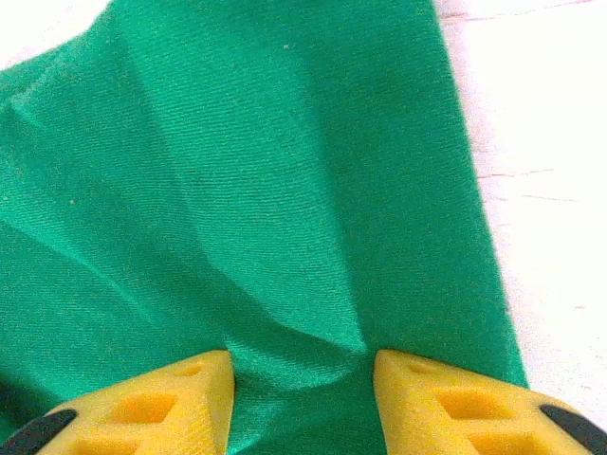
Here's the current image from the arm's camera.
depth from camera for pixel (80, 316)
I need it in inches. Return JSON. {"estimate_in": 4.7}
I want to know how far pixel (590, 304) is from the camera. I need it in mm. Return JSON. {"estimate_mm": 78}
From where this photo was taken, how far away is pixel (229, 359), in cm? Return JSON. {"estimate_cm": 8.9}
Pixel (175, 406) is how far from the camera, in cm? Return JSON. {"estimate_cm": 6.6}
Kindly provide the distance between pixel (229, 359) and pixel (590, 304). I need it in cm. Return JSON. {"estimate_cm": 8.0}
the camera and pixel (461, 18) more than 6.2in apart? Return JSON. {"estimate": false}
